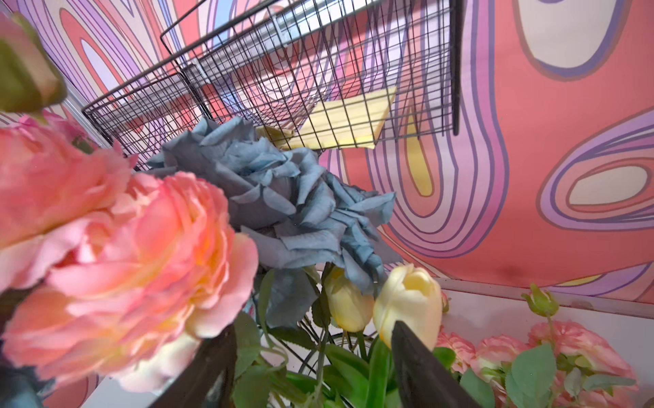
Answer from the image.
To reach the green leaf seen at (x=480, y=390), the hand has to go right.
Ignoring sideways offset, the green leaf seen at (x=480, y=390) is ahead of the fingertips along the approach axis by 9cm.
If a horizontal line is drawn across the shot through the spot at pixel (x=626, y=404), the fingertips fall above it.
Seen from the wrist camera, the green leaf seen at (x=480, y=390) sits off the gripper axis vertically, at 22cm down.
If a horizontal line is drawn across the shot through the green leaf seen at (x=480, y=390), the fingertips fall above it.
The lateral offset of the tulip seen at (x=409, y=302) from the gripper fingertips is 4cm to the right.
